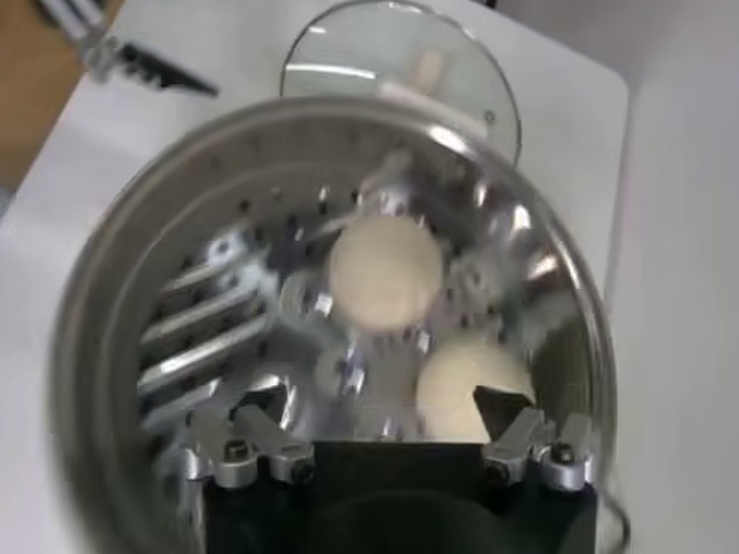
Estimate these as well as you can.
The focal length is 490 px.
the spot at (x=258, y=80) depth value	51.6 cm
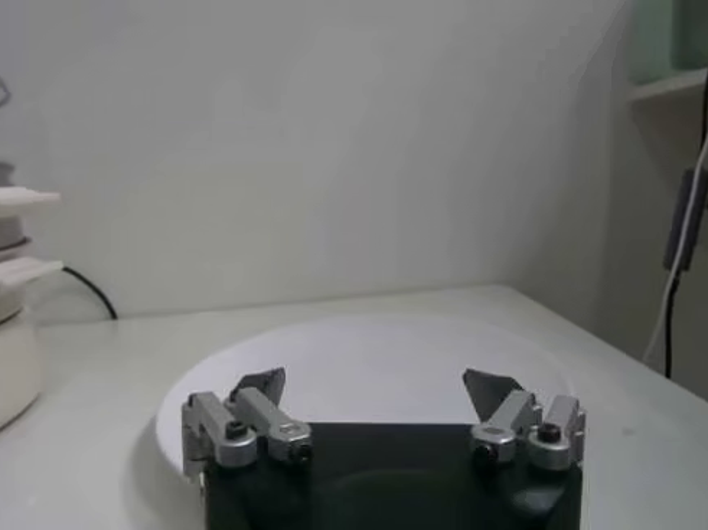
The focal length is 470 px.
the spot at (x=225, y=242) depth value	66.2 cm
